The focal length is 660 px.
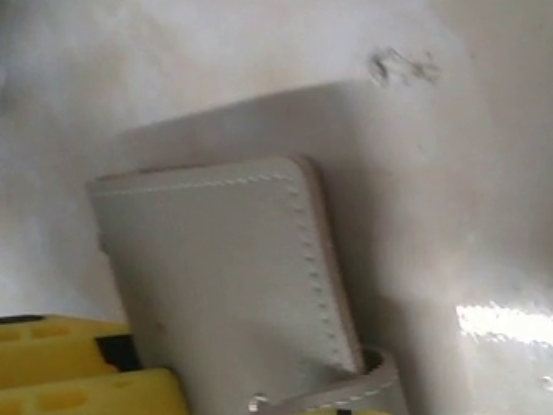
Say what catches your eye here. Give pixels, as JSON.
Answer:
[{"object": "strap", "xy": [310, 400]}]

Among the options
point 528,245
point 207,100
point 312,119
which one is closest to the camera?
point 528,245

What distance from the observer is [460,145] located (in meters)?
0.11

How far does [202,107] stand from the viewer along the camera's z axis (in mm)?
150

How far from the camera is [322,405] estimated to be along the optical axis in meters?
0.12

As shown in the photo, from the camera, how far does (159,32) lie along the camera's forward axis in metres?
0.15

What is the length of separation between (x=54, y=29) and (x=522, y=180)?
13.7 cm

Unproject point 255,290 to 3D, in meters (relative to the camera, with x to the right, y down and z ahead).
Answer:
(-0.004, 0.016, 0.131)

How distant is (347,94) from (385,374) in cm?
5.2

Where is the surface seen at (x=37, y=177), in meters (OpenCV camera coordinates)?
(-0.076, -0.010, 0.218)

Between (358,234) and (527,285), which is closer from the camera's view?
(527,285)

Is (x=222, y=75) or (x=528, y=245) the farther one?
(x=222, y=75)

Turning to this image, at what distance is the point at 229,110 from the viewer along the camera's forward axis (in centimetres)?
14.4

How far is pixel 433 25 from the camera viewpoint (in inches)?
4.05

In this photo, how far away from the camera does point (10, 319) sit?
0.20 m

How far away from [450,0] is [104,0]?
0.10 m

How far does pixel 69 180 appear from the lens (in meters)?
0.20

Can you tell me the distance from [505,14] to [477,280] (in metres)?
0.04
